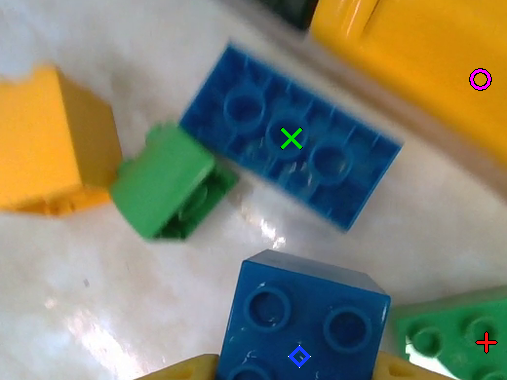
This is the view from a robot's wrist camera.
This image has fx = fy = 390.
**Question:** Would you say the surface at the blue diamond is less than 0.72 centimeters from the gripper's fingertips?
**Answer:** no

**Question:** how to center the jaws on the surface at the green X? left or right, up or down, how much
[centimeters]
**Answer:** right 0.2 centimeters / up 4.5 centimeters

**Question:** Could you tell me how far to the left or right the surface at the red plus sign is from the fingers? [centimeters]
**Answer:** right 5.9 centimeters

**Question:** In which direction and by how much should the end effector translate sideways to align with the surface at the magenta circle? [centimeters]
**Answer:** right 5.0 centimeters

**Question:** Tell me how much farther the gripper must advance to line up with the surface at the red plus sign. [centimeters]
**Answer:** 1.9 centimeters

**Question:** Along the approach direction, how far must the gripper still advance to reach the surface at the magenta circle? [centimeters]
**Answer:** 3.5 centimeters

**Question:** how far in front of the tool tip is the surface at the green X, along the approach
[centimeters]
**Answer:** 5.3 centimeters

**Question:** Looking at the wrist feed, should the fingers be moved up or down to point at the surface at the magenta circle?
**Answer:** up

